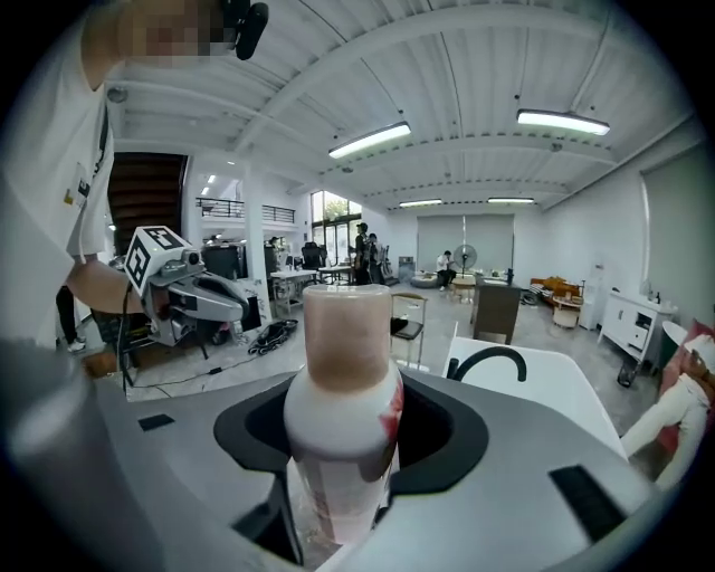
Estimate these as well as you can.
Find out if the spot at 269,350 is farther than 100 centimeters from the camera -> Yes
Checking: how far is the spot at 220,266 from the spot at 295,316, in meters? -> About 1.499 meters
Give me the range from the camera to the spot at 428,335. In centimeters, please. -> About 214.9 centimeters
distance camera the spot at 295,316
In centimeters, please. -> About 293.6 centimeters
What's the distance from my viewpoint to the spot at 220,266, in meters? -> About 2.084 meters
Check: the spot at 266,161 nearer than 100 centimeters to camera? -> No
